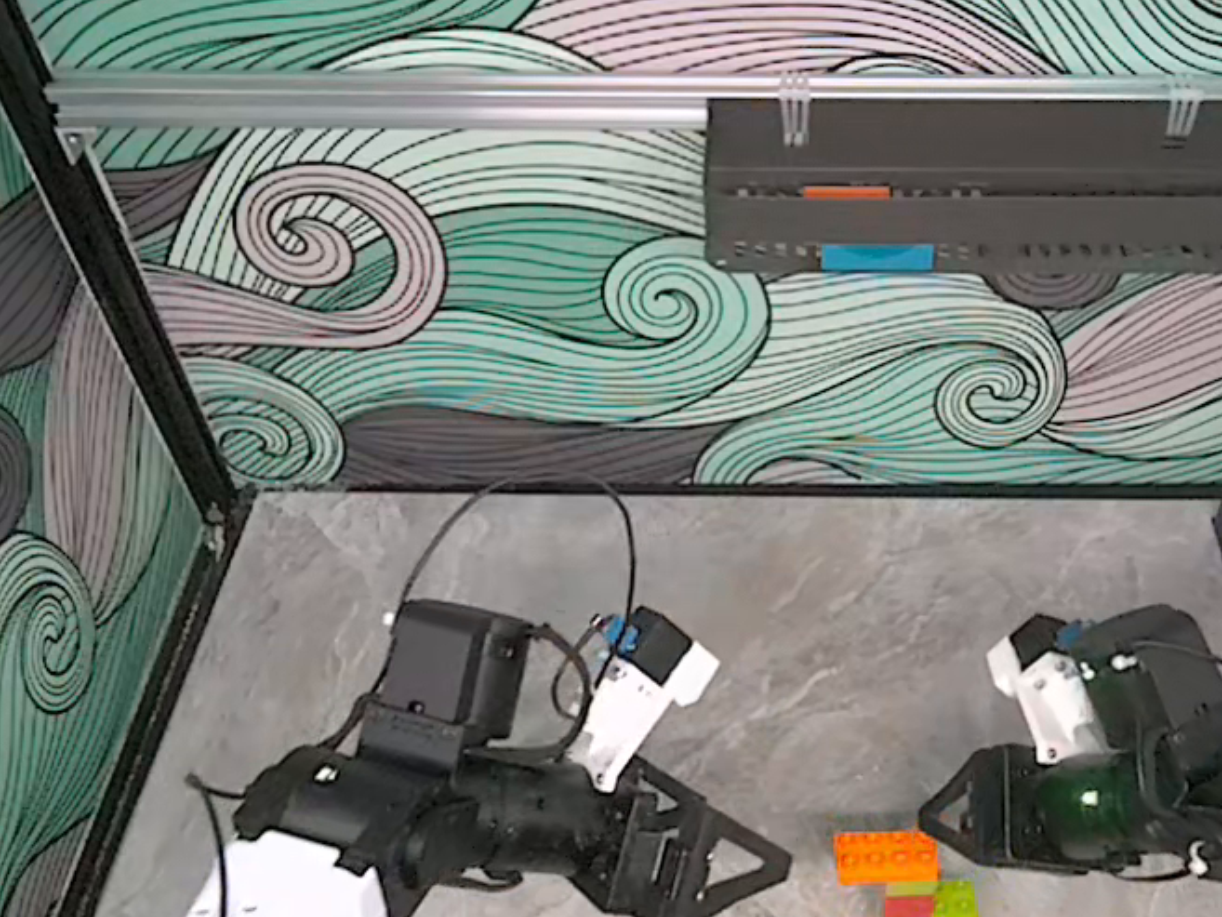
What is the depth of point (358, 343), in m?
1.157
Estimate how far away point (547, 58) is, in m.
0.959
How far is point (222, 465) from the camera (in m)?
1.248
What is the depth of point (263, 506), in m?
1.234
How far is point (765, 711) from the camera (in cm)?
108.7
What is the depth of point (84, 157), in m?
1.007
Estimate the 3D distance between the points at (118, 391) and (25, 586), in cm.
21.3
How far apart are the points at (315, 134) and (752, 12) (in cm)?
34.2
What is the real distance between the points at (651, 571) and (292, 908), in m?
0.680
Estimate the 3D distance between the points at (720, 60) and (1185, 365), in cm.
48.4
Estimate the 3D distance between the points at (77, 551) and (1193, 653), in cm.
86.0
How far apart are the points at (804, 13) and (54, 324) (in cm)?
60.9
